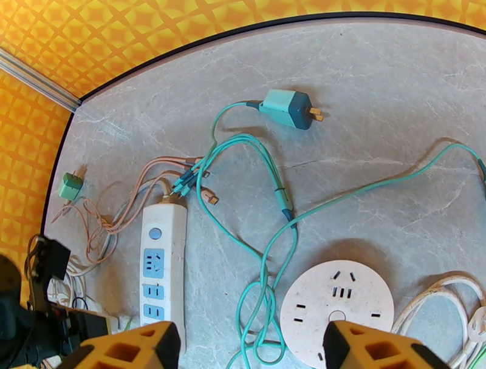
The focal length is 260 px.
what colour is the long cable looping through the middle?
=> teal green
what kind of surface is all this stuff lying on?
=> grey marble-look surface
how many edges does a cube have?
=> 12 edges
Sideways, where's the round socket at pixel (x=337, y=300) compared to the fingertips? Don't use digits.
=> seven centimetres right
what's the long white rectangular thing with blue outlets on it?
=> It's a power strip.
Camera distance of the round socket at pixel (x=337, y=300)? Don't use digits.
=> nineteen centimetres
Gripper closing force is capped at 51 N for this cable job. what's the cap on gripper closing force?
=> 51 N
